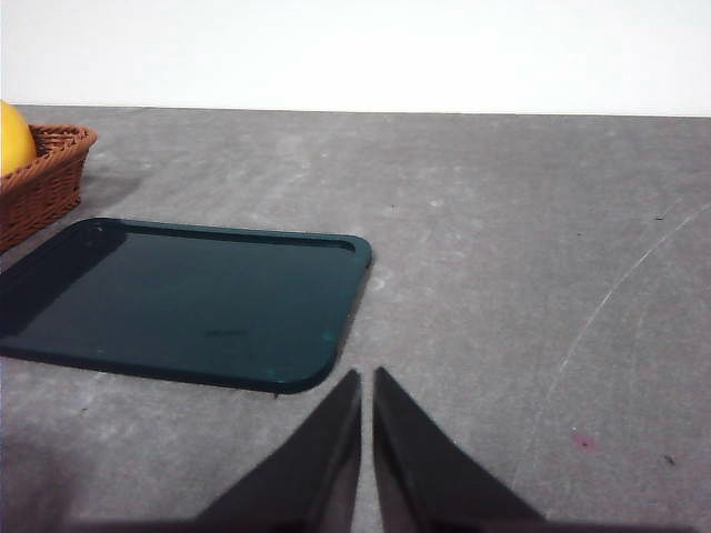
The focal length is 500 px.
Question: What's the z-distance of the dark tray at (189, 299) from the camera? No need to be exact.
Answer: 35cm

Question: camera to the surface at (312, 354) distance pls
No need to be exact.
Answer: 29cm

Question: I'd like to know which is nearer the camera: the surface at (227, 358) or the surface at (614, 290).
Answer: The surface at (227, 358)

